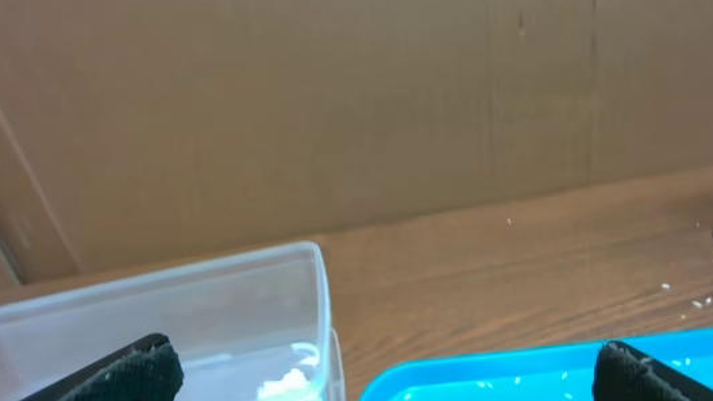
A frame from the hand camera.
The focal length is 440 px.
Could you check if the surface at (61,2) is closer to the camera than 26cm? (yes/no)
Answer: no
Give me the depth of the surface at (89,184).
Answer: 65cm
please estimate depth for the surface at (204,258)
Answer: 65cm
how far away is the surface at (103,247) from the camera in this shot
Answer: 69cm
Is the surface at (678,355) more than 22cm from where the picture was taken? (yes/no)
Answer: yes
